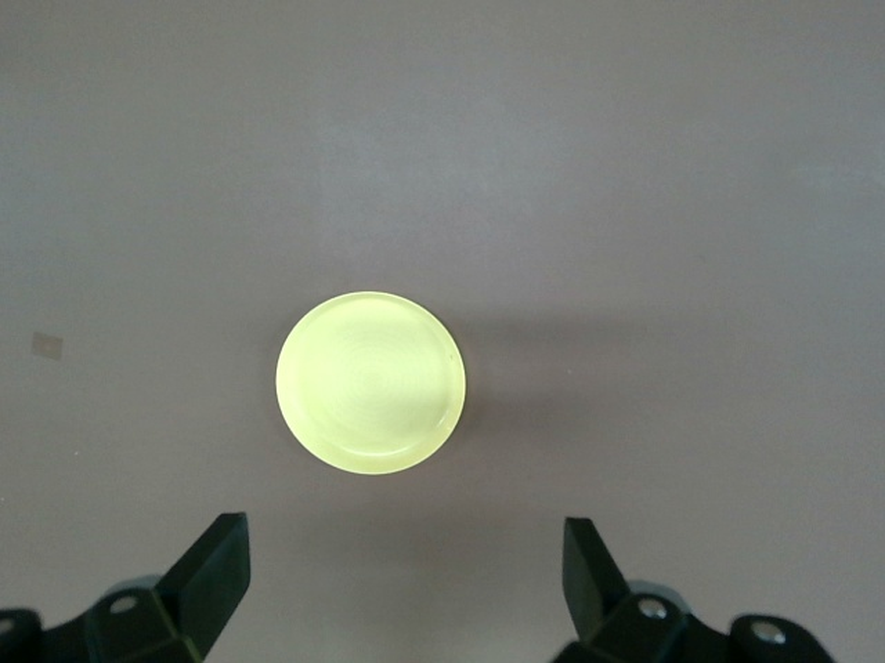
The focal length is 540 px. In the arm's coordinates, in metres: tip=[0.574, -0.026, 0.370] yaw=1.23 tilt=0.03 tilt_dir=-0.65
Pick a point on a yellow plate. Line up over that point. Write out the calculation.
Yellow plate: pixel (369, 366)
Going straight down, the gripper lands at: (435, 338)
Error right in the image ≈ -0.065 m
Error up in the image ≈ -0.028 m
Image right, in the arm's axes = (cos(yaw), sin(yaw)) = (cos(1.23), sin(1.23)) = (0.334, 0.942)
Image up, in the arm's axes = (-sin(yaw), cos(yaw)) = (-0.942, 0.334)
Move = error right × image right + error up × image up = -0.065 × (0.334, 0.942) + (-0.028) × (-0.942, 0.334) = (0.005, -0.071) m
Goal = tip + move = (0.574, -0.026) + (0.005, -0.071) = (0.579, -0.097) m
Distance to move = √(0.005² + (-0.071)²) = 0.071 m
Lined up before moving (within 0.02 m)? 0.071 ≥ 0.02, so no
